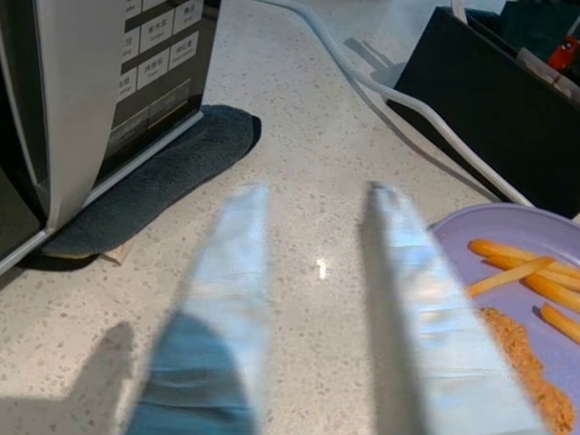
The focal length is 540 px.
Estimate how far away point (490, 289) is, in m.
0.34
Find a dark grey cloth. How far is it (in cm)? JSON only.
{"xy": [217, 141], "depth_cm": 34.1}
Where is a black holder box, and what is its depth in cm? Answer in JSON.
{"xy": [548, 147], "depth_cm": 36.8}
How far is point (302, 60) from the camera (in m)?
0.45
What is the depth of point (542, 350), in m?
0.33
